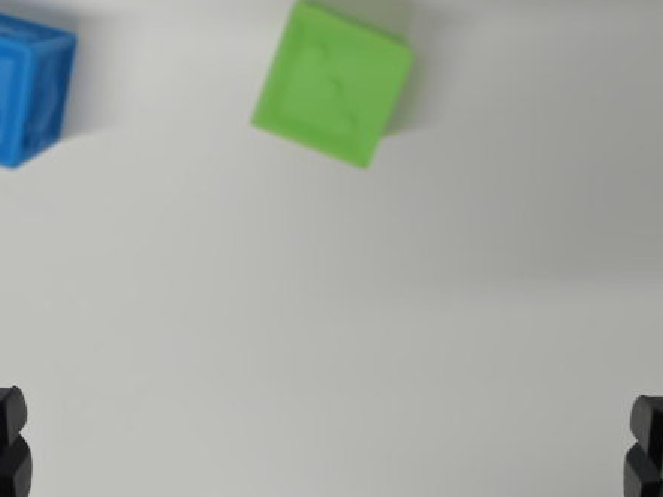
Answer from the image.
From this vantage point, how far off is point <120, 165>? Its depth is about 38 centimetres.
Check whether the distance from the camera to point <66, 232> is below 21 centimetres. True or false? False
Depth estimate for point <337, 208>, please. About 38 centimetres.
